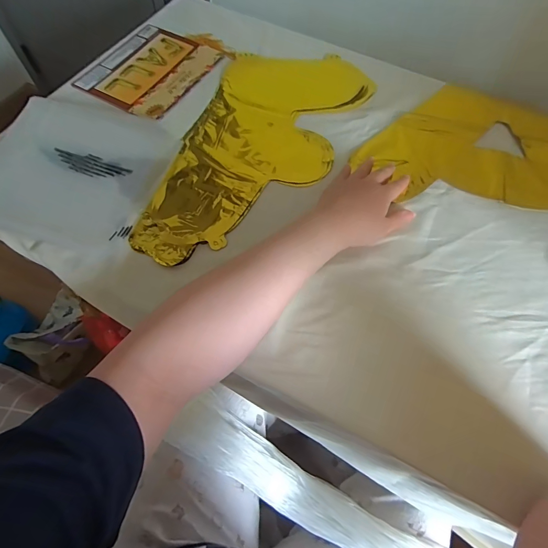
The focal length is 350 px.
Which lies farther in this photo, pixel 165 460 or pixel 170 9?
pixel 170 9

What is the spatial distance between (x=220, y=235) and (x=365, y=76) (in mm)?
378

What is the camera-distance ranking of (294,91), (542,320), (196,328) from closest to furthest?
(196,328), (542,320), (294,91)

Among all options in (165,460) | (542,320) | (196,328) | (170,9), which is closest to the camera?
(196,328)

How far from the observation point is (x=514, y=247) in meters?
0.43

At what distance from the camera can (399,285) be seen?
40.7 cm

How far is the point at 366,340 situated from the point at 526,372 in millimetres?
168

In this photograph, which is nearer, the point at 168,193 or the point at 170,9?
the point at 168,193

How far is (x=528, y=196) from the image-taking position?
0.47 meters

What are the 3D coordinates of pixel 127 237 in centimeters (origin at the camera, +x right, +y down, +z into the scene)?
(-17.9, -4.4, 42.4)

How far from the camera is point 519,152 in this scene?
1.650ft

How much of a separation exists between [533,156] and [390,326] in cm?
35.1

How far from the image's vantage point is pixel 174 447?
1.658 ft

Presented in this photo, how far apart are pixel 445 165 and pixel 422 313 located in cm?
23.4

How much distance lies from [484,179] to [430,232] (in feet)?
0.41

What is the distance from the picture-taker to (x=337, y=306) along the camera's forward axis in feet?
1.28

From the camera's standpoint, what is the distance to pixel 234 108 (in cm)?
54.3

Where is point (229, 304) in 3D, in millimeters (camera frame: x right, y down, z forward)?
(-42, 29, 329)

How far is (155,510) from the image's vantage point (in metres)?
0.46

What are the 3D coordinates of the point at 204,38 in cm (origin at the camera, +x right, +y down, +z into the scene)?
(-12.4, -41.7, 61.8)

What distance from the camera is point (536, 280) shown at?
417 mm

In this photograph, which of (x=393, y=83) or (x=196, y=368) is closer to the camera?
(x=196, y=368)

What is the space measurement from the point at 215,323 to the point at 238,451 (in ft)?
0.93
